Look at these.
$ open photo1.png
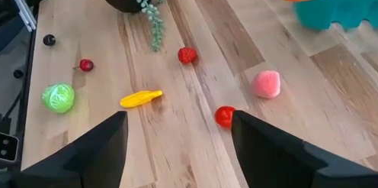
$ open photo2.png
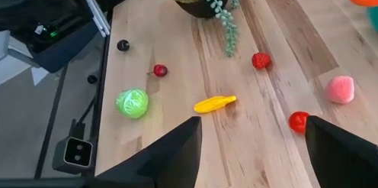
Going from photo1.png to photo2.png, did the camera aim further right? No
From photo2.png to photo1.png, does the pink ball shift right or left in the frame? Left
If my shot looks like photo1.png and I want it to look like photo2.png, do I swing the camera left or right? Left
